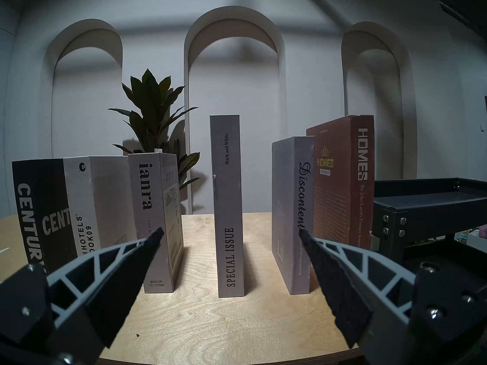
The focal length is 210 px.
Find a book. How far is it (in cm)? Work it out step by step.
Location: (292, 154)
Opposite edges: (292, 294), (293, 136)
Apparent span = √((293 - 292)² + (294 - 136)²) = 158 px
Real span ≈ 23.8 cm
Depth = focal length × real span / apparent span = 210 × 23.8 / 158 = 31.6 cm
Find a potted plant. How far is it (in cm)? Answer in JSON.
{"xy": [153, 97], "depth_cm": 128.0}
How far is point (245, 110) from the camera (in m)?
1.797
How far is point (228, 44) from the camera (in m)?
1.735
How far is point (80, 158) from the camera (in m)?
0.287
